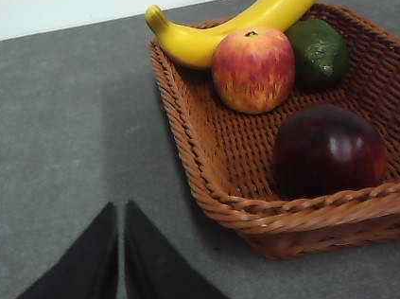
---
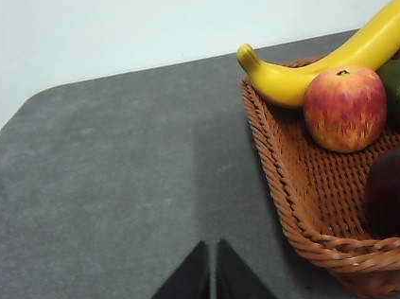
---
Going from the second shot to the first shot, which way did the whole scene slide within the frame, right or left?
left
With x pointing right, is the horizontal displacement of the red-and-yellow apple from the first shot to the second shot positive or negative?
positive
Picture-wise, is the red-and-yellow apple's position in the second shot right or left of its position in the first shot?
right
